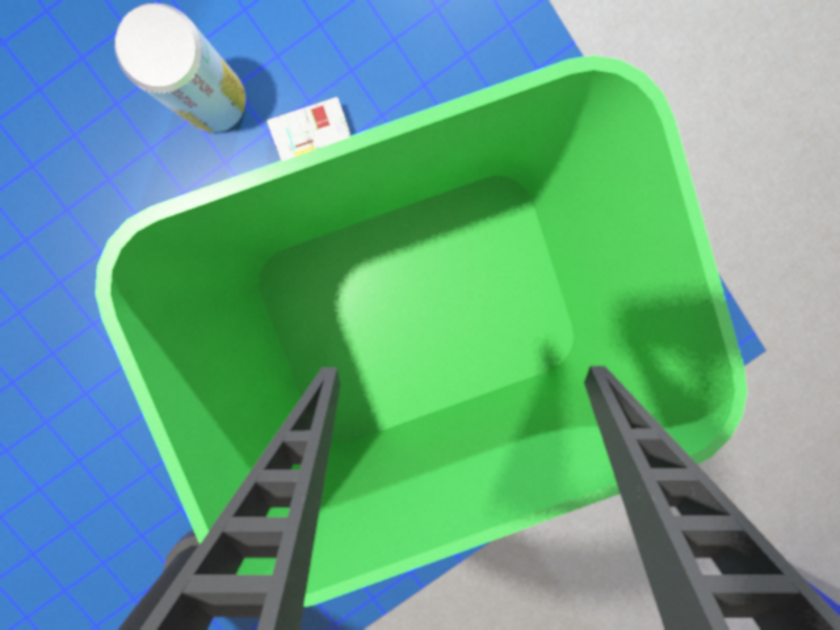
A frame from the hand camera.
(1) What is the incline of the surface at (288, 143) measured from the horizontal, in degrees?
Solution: 0
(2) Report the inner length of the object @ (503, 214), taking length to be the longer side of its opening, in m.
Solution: 0.333
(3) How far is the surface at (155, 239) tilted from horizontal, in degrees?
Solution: 90
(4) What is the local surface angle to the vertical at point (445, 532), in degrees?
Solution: 0
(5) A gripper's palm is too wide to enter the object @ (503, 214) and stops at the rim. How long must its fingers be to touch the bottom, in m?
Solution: 0.245
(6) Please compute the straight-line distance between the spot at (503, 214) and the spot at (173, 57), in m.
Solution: 0.351
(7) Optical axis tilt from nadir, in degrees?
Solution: 6
